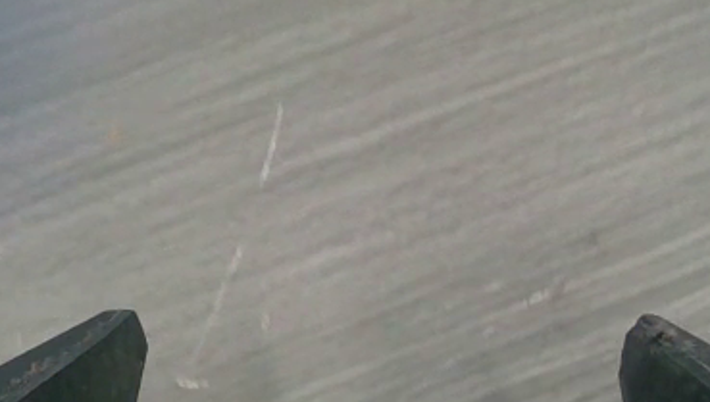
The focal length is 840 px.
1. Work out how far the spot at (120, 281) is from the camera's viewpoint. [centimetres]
Somewhere near 24.9 centimetres.
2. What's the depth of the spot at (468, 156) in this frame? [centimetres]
The camera is 25.7 centimetres from the spot at (468, 156).
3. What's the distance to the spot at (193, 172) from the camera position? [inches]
That's 10.5 inches.
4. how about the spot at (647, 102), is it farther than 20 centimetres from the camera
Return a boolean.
true
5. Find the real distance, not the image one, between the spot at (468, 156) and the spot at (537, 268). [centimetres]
I get 4.3 centimetres.
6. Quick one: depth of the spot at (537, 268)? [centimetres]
That's 23.5 centimetres.
